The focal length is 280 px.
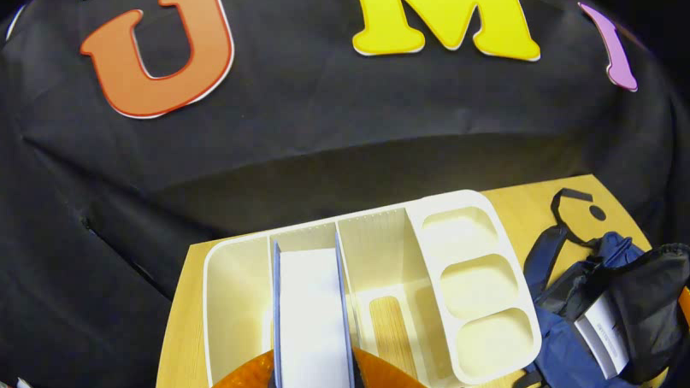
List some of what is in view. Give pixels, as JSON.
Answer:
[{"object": "cream plastic bookshelf", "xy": [236, 304]}]

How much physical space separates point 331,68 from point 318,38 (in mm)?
63

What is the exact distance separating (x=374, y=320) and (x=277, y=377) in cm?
31.6

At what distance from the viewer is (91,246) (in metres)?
0.451

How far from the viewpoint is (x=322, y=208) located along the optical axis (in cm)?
56.3

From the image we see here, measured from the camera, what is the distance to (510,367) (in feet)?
0.562

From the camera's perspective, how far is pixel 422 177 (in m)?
0.534

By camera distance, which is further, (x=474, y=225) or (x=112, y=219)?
(x=112, y=219)

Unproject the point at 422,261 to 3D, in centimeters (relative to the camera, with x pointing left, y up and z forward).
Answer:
(-8.7, -8.1, 28.0)

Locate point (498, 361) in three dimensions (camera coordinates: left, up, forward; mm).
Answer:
(-159, -174, 184)

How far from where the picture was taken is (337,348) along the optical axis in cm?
10.6

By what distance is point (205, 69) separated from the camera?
1.169ft

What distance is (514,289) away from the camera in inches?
9.27

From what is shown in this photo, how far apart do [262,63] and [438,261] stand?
40.4 centimetres

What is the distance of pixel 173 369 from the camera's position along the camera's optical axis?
298mm

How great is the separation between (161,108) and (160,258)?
0.484 m

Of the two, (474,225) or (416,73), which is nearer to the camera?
(474,225)

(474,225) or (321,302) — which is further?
(474,225)
